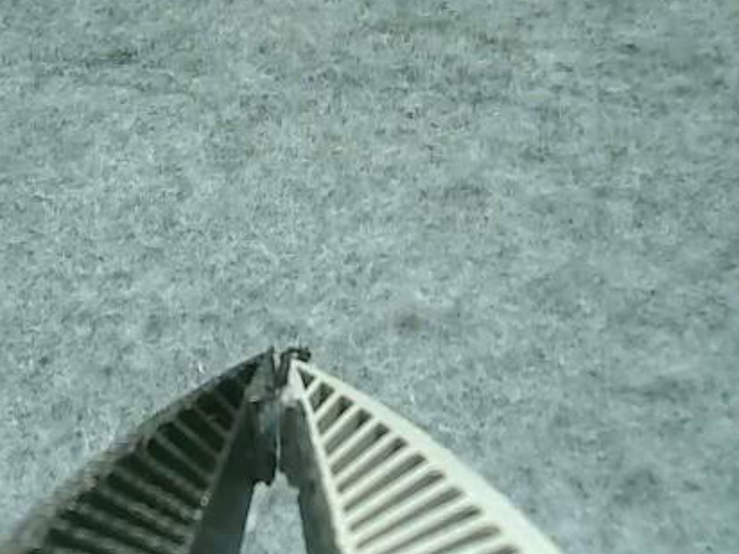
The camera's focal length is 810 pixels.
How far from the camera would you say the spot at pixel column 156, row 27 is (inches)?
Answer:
8.2 in
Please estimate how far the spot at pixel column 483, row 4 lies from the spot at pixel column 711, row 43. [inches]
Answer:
2.0 in
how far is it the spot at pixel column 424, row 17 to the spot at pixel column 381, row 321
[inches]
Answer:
3.1 in
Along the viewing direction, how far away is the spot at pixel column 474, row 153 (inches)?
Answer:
7.2 in
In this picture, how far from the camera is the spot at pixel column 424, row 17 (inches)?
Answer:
7.8 in
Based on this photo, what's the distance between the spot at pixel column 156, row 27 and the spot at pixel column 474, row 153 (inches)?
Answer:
3.6 in
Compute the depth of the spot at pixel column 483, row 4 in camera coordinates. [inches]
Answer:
7.8 in
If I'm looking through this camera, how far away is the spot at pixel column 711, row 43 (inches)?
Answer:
7.3 in
